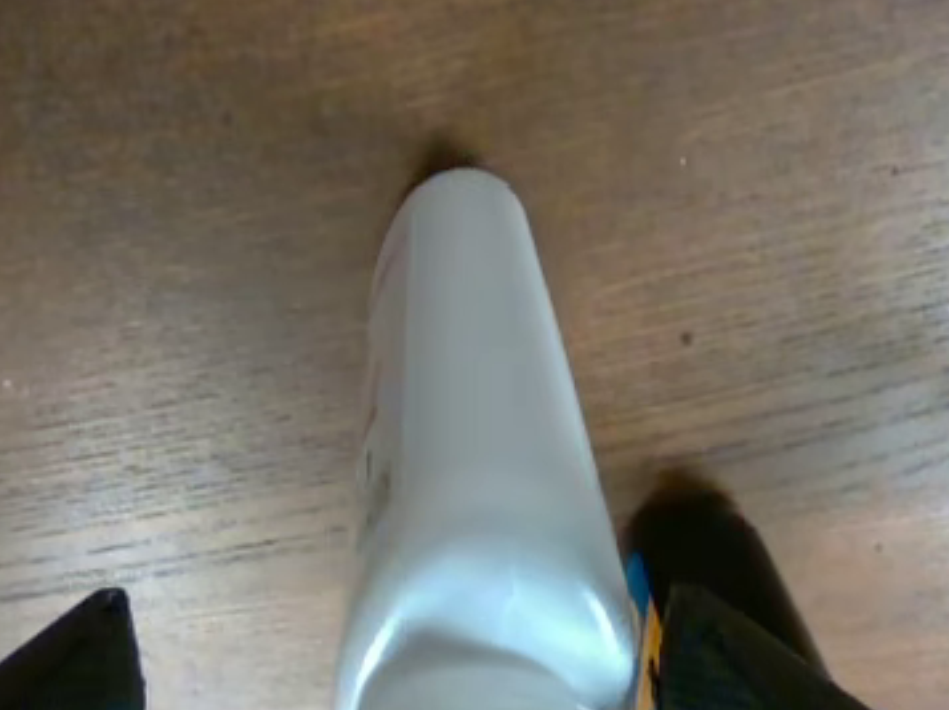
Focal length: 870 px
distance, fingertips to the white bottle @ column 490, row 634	0.6 inches
